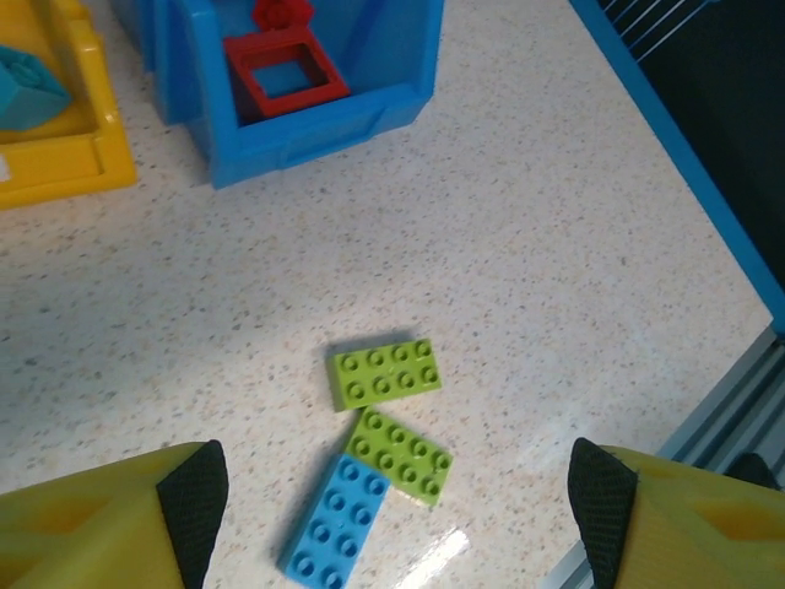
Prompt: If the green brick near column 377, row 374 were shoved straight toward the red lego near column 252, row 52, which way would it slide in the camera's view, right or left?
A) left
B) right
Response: A) left

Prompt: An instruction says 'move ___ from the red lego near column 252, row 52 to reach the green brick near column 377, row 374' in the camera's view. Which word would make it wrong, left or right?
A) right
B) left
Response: B) left

